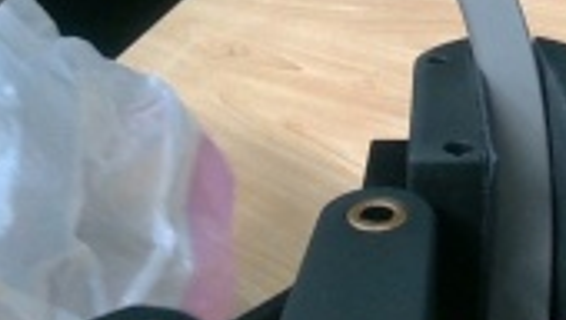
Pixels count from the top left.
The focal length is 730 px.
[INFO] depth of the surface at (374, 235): 7.0 centimetres.
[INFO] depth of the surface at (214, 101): 65.3 centimetres.
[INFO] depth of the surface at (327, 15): 66.4 centimetres.
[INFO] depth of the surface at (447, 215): 7.7 centimetres.
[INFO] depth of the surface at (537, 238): 8.5 centimetres.
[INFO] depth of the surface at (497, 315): 8.5 centimetres.
